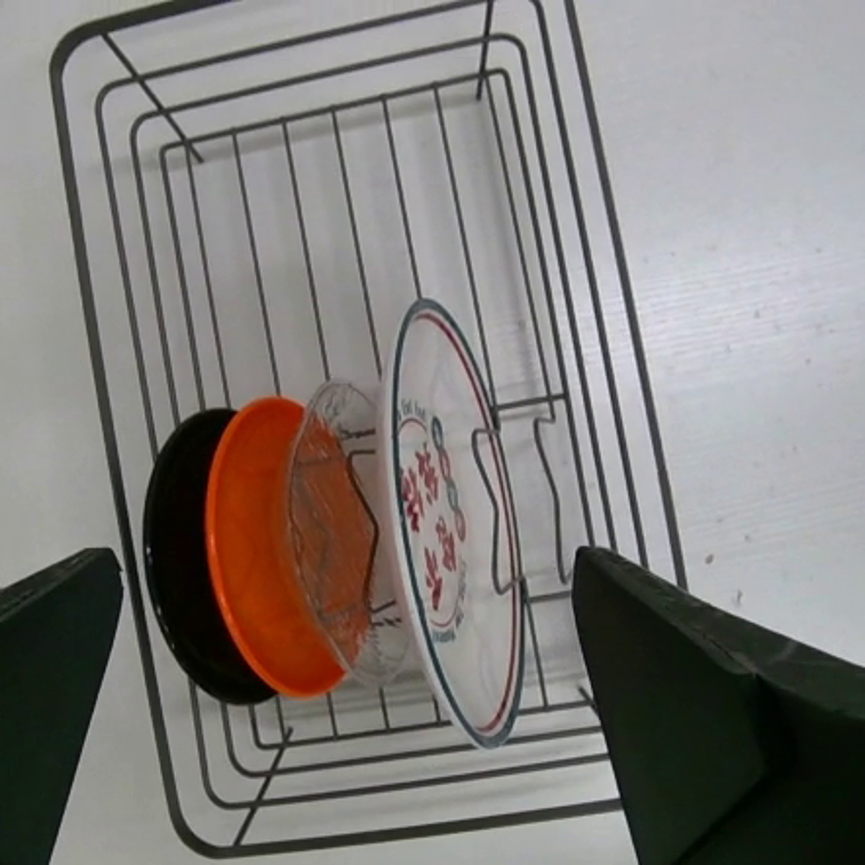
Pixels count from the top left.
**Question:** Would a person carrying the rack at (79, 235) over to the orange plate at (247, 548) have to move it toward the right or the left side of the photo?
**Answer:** right

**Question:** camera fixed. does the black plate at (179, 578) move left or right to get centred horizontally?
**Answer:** right

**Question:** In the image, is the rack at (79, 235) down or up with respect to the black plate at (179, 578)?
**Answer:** up

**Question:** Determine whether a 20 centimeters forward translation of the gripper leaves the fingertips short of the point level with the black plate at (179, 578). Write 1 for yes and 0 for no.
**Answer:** 0

